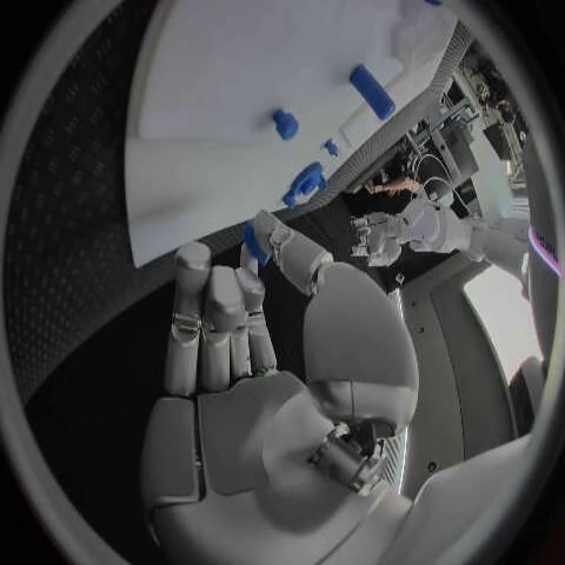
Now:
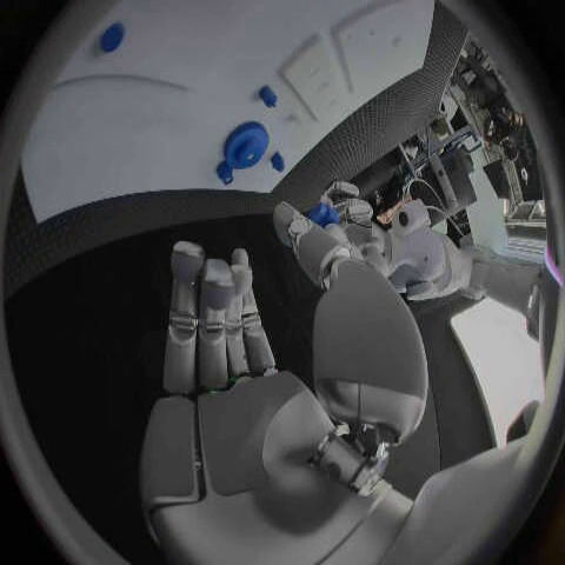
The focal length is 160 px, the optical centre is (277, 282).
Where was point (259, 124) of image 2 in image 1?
[318, 162]
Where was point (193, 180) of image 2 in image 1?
[265, 209]
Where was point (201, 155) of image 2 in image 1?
[277, 192]
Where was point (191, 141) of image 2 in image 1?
[275, 184]
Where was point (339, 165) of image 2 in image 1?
[358, 167]
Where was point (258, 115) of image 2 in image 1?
[318, 157]
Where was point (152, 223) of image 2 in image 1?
[224, 247]
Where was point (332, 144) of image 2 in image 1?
[356, 155]
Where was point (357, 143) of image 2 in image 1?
[373, 147]
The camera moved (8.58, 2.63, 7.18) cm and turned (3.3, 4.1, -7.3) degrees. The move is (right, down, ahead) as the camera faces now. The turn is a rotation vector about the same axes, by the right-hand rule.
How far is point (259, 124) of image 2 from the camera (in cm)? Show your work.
Same point in image 1: (318, 162)
Lens distortion: too large to triangulate
Depth ≈ 15.4 cm
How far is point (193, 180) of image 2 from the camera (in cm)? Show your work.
Same point in image 1: (265, 209)
Lens distortion: too large to triangulate
Depth ≈ 18.0 cm
